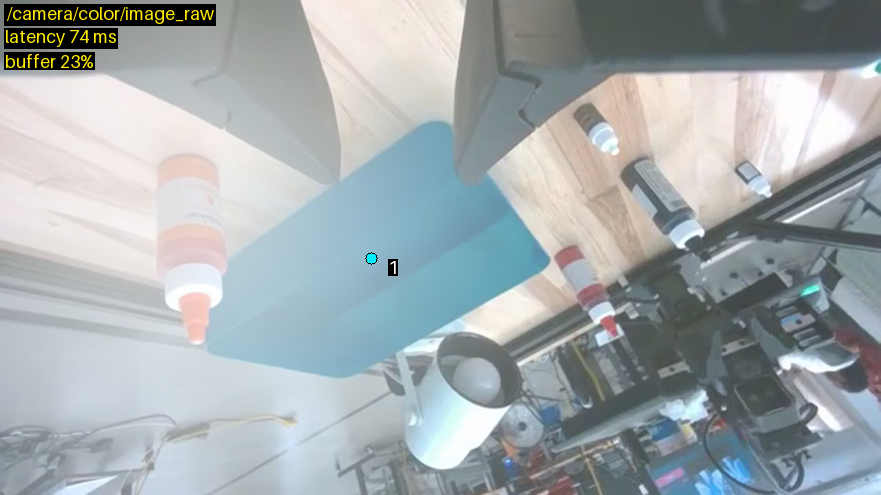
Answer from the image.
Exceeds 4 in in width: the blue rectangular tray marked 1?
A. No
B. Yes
B. Yes
